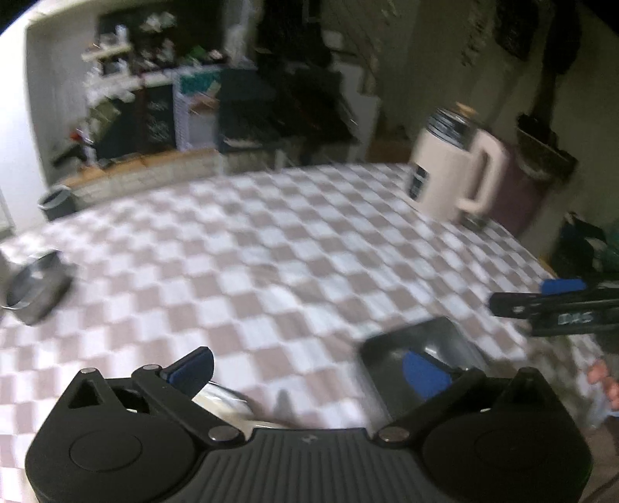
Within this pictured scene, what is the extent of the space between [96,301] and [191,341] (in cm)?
14.5

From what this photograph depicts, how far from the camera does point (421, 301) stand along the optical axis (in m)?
0.36

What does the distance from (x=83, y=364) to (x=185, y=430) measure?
27.3 cm

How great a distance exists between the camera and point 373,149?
232.6 centimetres

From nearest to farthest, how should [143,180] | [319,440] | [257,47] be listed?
[319,440] → [257,47] → [143,180]

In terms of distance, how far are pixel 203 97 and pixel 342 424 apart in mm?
1874

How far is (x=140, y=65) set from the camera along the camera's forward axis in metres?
1.15

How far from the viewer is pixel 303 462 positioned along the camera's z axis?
5.1cm

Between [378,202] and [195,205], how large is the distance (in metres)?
0.33

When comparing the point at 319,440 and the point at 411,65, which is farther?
the point at 411,65

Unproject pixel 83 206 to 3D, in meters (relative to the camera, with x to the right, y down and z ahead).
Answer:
(-1.549, -0.521, 1.495)

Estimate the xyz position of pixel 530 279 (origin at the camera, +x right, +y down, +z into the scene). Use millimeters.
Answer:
(422, -5, 429)

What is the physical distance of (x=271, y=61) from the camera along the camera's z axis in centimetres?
135.8

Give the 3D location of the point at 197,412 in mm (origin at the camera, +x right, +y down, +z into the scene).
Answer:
(-30, 35, 68)

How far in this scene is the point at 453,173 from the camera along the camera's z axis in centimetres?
43.8

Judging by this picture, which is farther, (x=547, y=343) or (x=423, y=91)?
(x=423, y=91)

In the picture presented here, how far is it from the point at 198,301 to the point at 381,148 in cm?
250.6

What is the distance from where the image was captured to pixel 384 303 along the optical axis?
1.142ft

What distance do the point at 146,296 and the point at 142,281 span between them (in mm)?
26

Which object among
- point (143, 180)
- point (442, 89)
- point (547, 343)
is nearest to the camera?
point (547, 343)

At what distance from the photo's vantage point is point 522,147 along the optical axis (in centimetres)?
120.7

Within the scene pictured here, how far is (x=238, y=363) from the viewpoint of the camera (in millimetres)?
269
